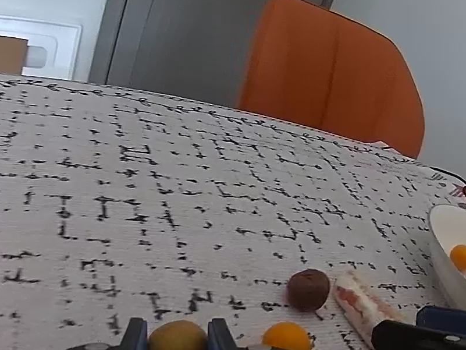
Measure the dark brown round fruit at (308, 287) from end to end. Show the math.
Real size ≈ 2.4 cm
Opposite edges: (308, 269), (308, 311)
Size in pixels = 311 − 269 = 42 px
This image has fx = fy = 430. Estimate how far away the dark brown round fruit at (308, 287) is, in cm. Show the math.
Distance = focal length × real size / size in pixels = 430 × 2.4 / 42 = 24.6 cm
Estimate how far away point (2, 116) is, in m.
0.33
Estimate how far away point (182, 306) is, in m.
0.21
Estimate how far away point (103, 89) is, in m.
0.43
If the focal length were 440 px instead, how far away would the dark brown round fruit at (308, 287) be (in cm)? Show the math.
Distance = focal length × real size / size in pixels = 440 × 2.4 / 42 = 25.1 cm
